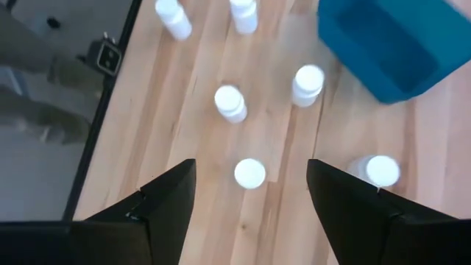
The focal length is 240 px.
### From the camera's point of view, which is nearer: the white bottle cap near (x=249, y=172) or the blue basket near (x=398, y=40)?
The white bottle cap is nearer.

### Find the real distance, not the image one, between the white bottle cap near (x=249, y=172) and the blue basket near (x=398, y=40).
Roughly 31.5 centimeters.

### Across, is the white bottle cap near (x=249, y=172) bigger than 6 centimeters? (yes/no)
No.

